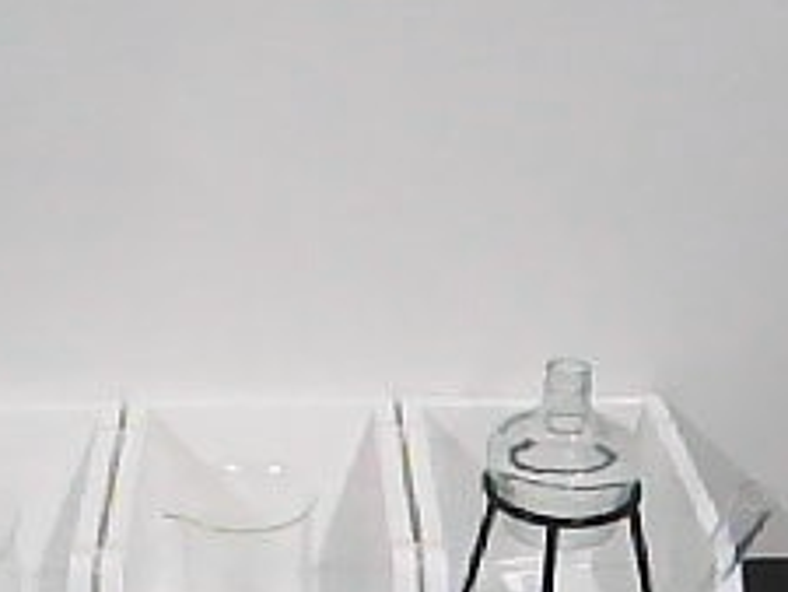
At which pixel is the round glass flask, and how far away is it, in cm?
(569, 457), 89.2 cm
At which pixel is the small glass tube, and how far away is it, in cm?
(726, 562), 83.6 cm
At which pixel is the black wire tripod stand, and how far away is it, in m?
(548, 555), 1.019 m
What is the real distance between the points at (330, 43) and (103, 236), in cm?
16.5
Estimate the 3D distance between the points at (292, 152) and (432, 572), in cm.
25.7
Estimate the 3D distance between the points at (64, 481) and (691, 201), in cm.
39.1
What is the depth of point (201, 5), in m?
0.909
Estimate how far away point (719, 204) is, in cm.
96.0
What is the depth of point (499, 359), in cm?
99.9
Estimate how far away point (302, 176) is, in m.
0.951
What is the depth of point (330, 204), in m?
0.960
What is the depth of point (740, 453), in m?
1.025
